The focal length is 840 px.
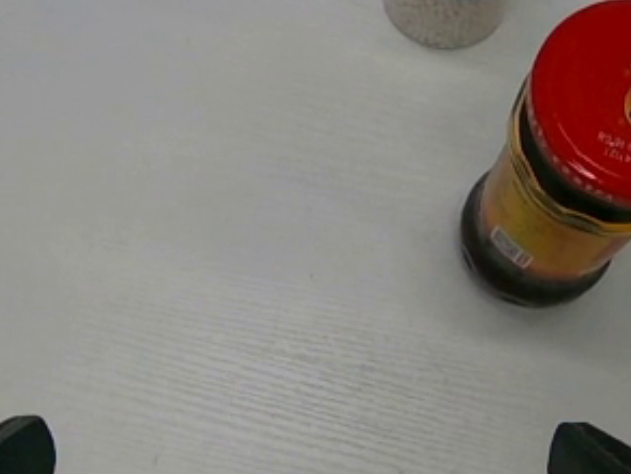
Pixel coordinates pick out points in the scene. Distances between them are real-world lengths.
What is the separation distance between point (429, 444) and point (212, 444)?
0.090m

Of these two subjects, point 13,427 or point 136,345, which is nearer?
point 13,427

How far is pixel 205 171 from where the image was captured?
382 millimetres

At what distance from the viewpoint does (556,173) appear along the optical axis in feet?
0.823

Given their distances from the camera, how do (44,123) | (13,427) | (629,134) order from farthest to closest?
(44,123) > (629,134) > (13,427)

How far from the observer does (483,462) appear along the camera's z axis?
1.116 feet

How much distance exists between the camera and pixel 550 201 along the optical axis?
26.6cm

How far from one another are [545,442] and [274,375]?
0.384 ft

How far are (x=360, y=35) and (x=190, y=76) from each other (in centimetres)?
8.1

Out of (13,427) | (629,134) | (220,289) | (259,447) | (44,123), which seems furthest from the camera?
(44,123)

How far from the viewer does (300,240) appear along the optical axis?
0.372 meters

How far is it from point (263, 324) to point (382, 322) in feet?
0.166

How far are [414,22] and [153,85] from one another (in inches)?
4.77

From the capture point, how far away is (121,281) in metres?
0.364

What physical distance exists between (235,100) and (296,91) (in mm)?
28

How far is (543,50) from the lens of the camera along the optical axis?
0.823 ft

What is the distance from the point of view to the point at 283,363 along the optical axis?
353 mm

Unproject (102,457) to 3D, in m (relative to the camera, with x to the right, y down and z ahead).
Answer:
(-0.088, 0.091, 0.339)

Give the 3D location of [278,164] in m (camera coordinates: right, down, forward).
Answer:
(-0.016, -0.031, 0.383)

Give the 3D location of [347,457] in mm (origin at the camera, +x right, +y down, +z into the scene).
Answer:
(13, 91, 340)

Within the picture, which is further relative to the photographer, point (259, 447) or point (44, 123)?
point (44, 123)

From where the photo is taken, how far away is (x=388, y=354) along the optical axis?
13.97 inches

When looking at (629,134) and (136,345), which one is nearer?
(629,134)
